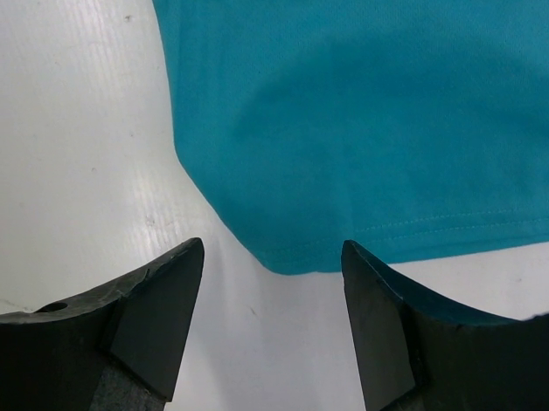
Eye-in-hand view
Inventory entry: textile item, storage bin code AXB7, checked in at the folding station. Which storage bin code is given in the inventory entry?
The storage bin code is AXB7.
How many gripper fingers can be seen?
Two
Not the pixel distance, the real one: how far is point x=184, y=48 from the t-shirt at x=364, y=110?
Approx. 91 mm
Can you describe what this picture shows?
A teal piece of fabric with a stitched hem lies on a white surface, with two dark gripper fingers reaching in from the bottom of the view.
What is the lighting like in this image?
The lighting is soft and rather dim, with a shadow falling across part of the scene.
